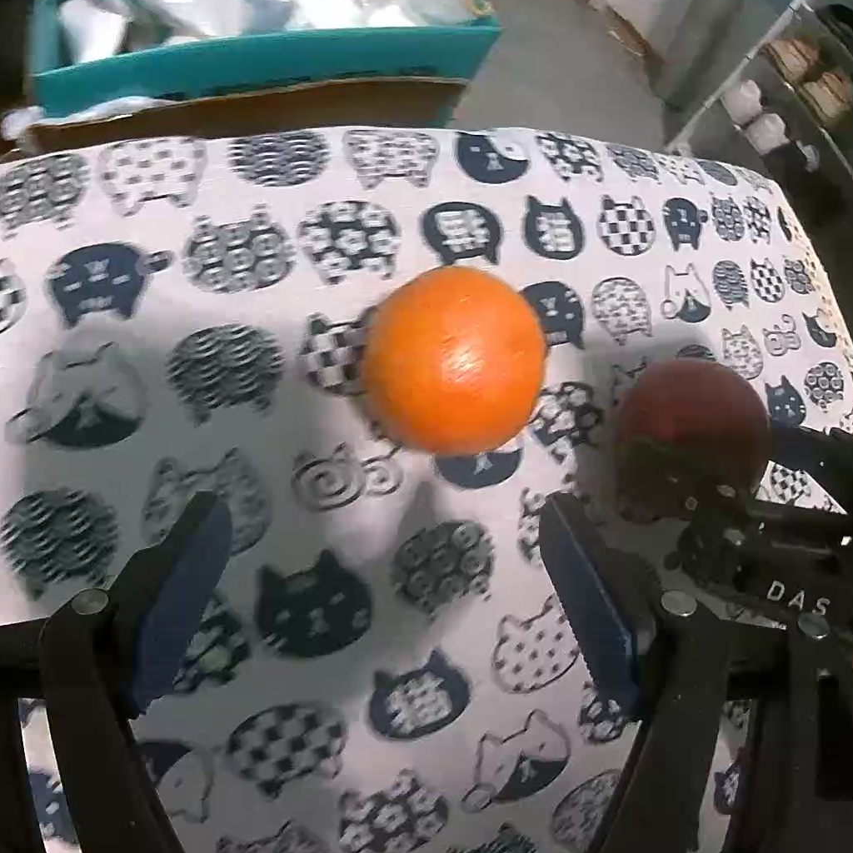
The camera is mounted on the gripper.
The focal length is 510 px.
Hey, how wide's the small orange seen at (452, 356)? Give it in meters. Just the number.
0.058
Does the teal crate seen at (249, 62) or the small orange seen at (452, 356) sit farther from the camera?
teal crate
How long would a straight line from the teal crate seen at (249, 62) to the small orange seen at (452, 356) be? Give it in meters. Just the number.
0.255
